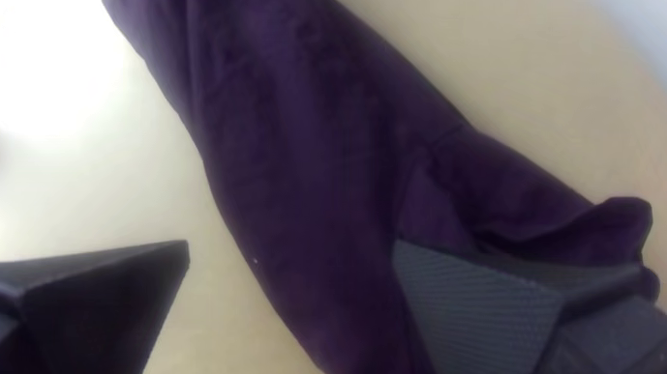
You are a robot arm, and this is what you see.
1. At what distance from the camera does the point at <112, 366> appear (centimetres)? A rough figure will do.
~6 cm.
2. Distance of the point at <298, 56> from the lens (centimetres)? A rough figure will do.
~19 cm.
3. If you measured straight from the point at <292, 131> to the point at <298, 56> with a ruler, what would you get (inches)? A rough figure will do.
~2 in.
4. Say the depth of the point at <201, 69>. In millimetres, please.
~189 mm.
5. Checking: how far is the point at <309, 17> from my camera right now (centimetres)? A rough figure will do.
~19 cm.
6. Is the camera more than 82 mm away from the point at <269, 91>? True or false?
True.
